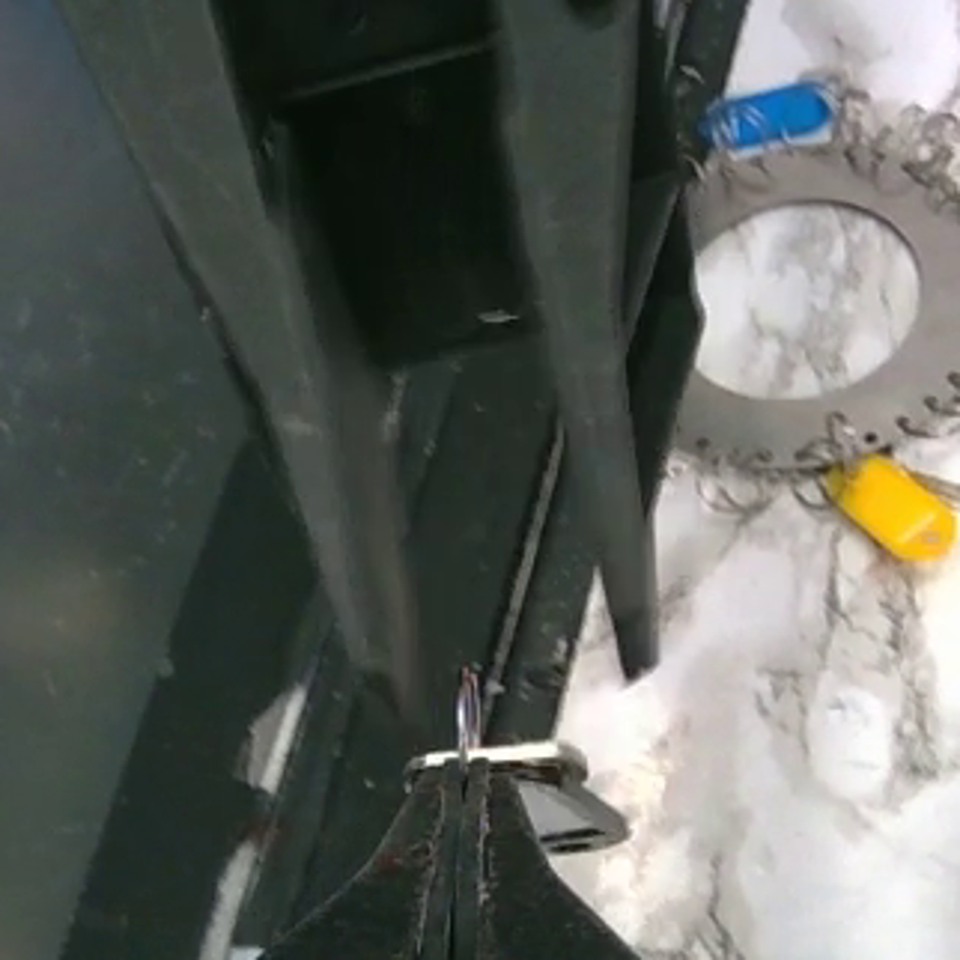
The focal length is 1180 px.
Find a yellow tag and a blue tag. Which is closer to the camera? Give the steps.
Yellow tag: at (889, 508), depth ≈ 36.7 cm
Blue tag: at (764, 120), depth ≈ 44.1 cm
Comparison: 36.7 < 44.1
Answer: yellow tag
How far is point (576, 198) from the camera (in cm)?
13.7
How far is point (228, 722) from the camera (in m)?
0.417
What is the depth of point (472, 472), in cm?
42.9
